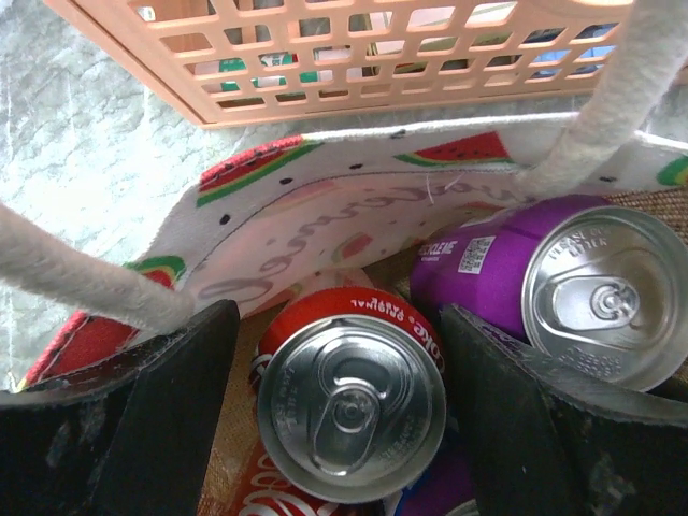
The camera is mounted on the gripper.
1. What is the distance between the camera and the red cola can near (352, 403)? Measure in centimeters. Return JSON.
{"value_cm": 11.6}
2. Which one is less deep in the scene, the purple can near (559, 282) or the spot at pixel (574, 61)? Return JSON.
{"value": "purple can near (559, 282)"}
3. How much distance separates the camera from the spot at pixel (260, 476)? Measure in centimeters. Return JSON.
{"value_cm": 14.8}
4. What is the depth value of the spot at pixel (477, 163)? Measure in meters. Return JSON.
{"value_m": 0.108}
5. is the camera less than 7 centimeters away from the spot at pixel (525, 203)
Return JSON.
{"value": false}
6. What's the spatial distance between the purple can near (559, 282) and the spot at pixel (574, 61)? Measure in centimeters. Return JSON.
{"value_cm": 12.7}
